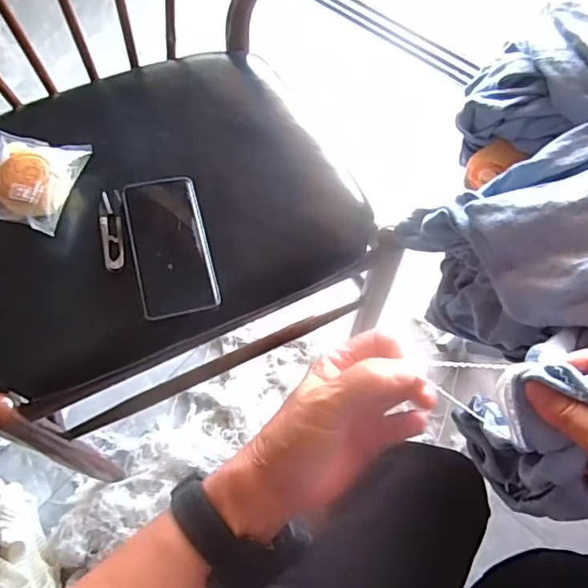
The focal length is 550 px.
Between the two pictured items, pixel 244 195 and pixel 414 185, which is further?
pixel 414 185

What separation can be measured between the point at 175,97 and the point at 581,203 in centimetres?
48.2

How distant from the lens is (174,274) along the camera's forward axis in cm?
55.8

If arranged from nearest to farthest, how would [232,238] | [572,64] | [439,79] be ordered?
[572,64] → [232,238] → [439,79]

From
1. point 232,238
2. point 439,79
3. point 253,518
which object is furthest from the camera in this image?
point 439,79

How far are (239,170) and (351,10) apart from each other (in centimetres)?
70.1

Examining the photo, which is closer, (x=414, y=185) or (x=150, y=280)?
(x=150, y=280)

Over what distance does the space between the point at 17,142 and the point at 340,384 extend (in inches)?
18.22

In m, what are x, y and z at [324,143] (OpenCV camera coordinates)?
(0.063, -0.312, 1.138)

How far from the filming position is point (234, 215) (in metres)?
0.601

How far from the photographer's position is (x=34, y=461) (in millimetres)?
895

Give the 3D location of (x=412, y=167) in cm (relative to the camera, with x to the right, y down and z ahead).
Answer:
(25.0, -26.5, 114.3)

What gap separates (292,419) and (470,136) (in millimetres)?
387

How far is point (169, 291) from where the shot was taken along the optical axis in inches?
21.73

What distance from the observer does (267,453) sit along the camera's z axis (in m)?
0.310

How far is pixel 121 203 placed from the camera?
1.951ft

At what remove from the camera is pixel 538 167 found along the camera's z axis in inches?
18.29

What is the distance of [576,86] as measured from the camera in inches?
18.58

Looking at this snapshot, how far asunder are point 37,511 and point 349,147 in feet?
2.827

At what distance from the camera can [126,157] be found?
0.623 m

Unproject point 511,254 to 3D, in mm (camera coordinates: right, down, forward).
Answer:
(173, -32, 432)

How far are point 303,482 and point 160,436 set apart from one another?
0.633 meters

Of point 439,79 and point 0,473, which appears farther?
point 439,79
